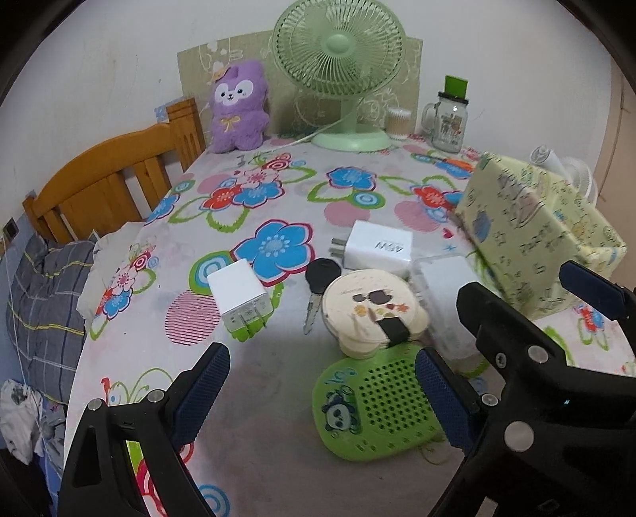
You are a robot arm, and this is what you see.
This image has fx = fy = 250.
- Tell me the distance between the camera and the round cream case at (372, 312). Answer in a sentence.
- From the viewpoint of this photo, the round cream case at (372, 312) is 6.7 inches away.
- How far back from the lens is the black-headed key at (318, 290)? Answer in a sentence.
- In this image, the depth of the black-headed key at (318, 290) is roughly 7.9 inches.
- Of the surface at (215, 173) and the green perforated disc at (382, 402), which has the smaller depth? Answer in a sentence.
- The surface at (215, 173) and the green perforated disc at (382, 402) differ in depth, and the closer of them is the green perforated disc at (382, 402).
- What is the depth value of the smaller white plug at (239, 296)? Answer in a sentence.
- The distance between the lens and the smaller white plug at (239, 296) is 6.8 inches.
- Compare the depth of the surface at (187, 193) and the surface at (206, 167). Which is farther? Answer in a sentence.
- Of the surface at (187, 193) and the surface at (206, 167), the one farther from the camera is the surface at (206, 167).
